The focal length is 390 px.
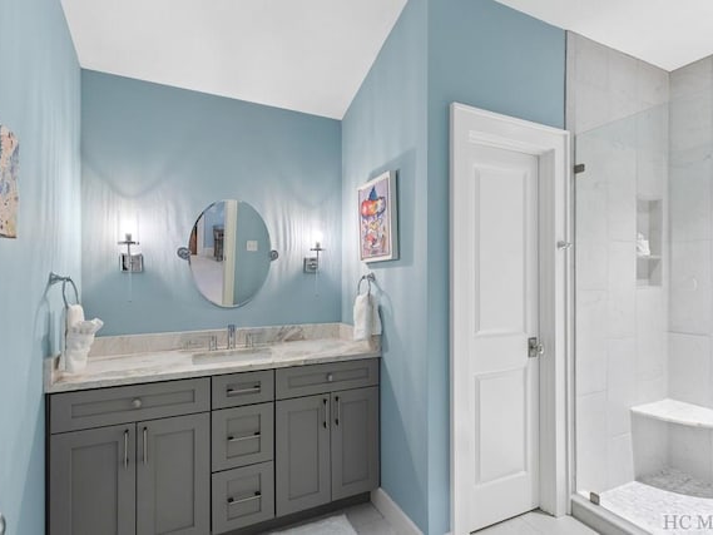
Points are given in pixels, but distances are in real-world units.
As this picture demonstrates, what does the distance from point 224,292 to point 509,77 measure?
2047mm

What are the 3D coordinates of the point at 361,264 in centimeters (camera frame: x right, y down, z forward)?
(3, -2, 250)

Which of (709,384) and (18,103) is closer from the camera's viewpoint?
(18,103)

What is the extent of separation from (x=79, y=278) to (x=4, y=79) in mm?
1257

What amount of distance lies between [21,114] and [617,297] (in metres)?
2.89

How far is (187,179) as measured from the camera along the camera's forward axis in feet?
7.74

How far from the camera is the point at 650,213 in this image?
7.21ft

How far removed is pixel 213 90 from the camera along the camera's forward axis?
238 cm

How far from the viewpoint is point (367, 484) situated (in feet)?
7.30

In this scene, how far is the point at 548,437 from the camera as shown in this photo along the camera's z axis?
2.18m

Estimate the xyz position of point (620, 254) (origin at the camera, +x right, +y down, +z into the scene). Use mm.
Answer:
(1502, -71, 2263)

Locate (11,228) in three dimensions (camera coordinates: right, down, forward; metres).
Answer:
(-1.01, -0.11, 1.10)

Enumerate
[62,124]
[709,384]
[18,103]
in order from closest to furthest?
[18,103], [62,124], [709,384]

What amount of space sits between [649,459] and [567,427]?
1.86ft

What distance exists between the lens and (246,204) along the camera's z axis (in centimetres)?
253

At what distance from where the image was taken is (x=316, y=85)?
2461 millimetres

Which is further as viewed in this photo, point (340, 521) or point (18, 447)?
point (340, 521)

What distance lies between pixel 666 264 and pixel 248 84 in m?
2.59

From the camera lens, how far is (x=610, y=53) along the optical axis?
237cm

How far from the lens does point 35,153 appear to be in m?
1.38

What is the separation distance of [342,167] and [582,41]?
159 cm

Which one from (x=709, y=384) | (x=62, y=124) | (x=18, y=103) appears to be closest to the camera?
(x=18, y=103)

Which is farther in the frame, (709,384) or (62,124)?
(709,384)
